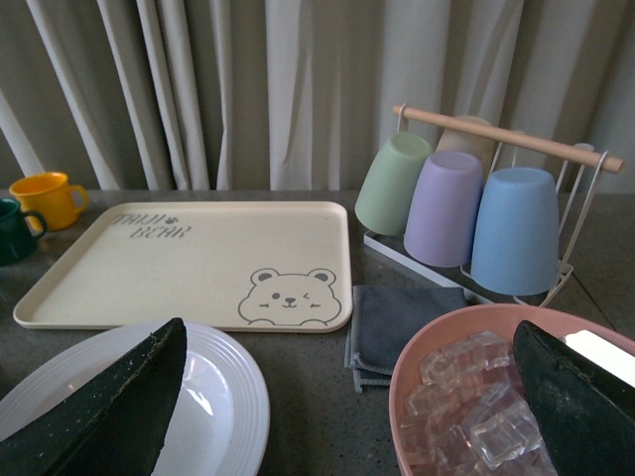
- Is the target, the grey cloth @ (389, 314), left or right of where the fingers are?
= right
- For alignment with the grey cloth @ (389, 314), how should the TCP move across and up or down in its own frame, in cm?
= right: 6.5; down: 20.0
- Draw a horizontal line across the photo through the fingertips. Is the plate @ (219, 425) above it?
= no
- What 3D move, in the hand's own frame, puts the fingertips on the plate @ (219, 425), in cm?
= left: 8.8; down: 21.8; forward: 12.5
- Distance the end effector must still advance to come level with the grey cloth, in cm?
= 24.1
